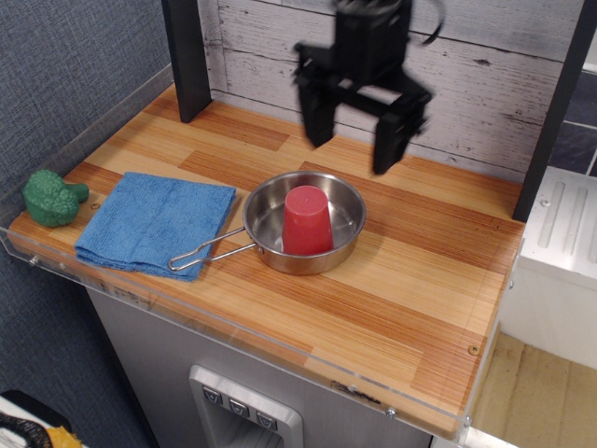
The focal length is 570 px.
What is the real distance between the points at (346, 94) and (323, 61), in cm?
2.6
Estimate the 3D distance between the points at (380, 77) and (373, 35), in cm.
3.1
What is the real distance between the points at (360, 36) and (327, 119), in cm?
8.6
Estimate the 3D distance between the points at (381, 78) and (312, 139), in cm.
7.5
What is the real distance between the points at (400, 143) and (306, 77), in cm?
7.8
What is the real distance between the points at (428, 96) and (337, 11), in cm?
7.3
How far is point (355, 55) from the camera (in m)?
0.344
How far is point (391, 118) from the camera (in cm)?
34.9
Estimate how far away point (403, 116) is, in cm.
35.0
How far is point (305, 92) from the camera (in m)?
0.385
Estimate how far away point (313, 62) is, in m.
0.373
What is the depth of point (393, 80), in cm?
35.1
